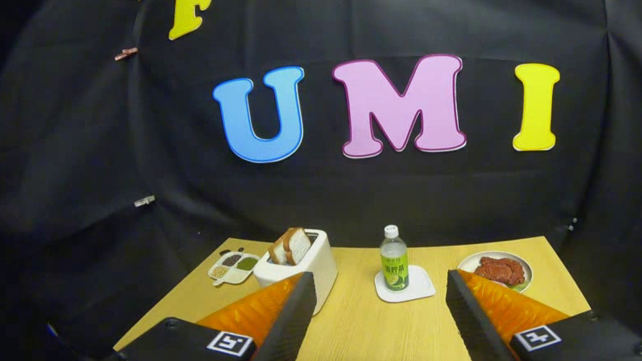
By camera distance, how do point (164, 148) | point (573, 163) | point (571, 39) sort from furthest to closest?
point (164, 148) → point (573, 163) → point (571, 39)

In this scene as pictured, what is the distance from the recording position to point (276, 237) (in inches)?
41.01

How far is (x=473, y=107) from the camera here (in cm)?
65.4

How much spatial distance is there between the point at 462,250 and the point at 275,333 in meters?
0.764

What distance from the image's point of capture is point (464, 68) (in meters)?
0.618

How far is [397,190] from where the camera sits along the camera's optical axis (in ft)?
2.678

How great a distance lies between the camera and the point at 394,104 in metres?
0.715

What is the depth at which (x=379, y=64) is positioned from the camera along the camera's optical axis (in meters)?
0.686

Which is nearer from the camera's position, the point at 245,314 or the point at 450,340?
the point at 245,314

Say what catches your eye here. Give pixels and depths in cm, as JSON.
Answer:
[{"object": "light wood-grain worktop", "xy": [375, 349], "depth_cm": 44.3}, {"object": "black cloth wall", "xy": [426, 192], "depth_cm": 79.2}]

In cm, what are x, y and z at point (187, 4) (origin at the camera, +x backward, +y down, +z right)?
(-77.6, -79.4, -61.7)

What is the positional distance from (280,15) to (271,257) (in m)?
0.801

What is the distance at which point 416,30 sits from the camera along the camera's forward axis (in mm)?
614

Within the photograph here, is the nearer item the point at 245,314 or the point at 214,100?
the point at 245,314

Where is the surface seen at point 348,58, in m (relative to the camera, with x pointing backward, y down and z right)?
(-0.701, -0.398, 0.064)

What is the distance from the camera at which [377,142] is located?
2.539 ft

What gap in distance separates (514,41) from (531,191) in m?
0.564

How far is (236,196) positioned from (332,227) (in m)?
0.390
